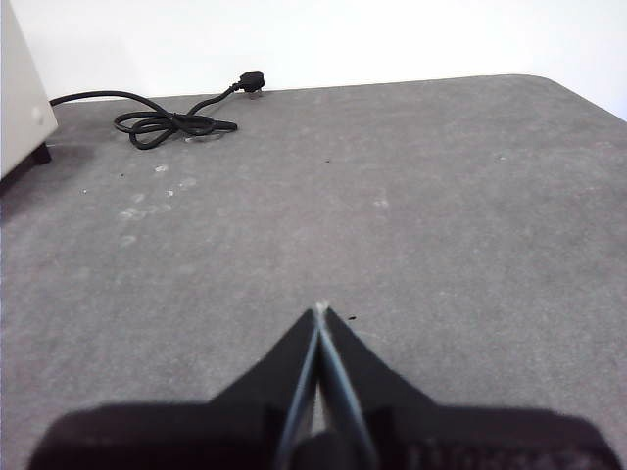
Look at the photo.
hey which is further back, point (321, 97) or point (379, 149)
point (321, 97)
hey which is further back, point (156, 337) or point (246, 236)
point (246, 236)
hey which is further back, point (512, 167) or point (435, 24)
point (435, 24)
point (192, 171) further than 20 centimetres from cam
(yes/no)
yes
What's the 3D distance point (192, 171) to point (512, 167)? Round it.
approx. 34 centimetres
